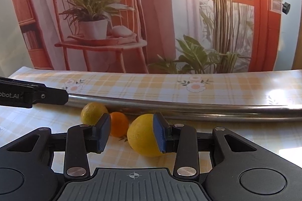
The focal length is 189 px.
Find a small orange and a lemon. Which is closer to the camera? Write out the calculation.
Small orange: at (119, 123), depth ~ 30.5 cm
Lemon: at (143, 136), depth ~ 24.6 cm
Comparison: 24.6 < 30.5
Closer: lemon
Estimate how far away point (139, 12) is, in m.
0.732
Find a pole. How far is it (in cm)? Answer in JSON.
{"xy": [216, 111], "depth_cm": 29.6}
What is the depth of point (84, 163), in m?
0.062
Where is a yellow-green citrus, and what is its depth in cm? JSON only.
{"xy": [92, 113], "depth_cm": 30.5}
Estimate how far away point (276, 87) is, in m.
0.339
